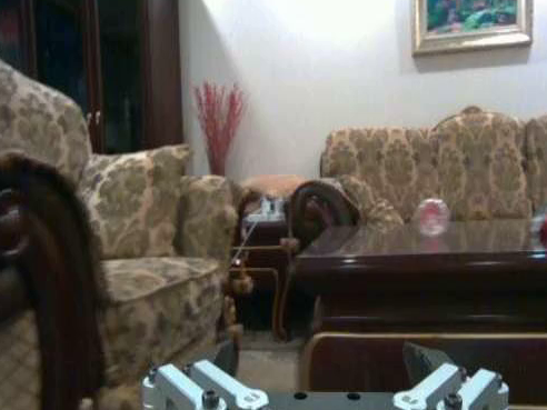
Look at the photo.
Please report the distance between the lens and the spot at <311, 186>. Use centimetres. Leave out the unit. 188.3
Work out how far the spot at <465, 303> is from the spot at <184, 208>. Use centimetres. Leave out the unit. 110.2
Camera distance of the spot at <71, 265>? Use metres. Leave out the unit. 0.714
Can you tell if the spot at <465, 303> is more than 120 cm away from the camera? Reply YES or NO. NO
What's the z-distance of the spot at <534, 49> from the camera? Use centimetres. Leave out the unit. 248.5
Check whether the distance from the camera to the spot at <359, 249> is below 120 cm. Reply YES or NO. YES
